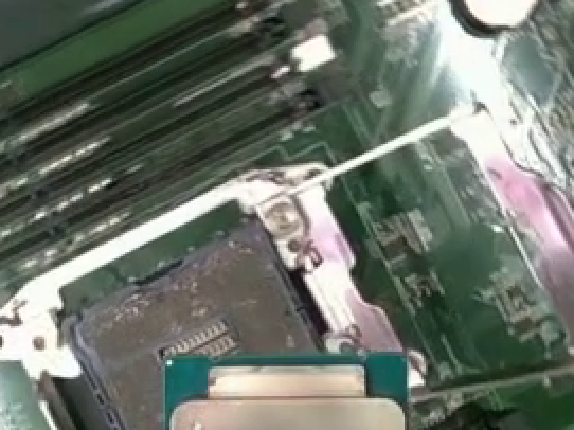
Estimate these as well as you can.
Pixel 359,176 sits 22.5 cm from the camera.
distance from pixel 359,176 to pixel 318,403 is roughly 8.4 cm
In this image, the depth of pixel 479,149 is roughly 22.8 cm.
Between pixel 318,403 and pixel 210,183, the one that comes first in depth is pixel 318,403.
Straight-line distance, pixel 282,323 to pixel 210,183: 4.1 cm.
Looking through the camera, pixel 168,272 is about 21.9 cm away.
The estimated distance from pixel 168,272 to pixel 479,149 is 8.9 cm.
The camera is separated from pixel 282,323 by 22.3 cm.
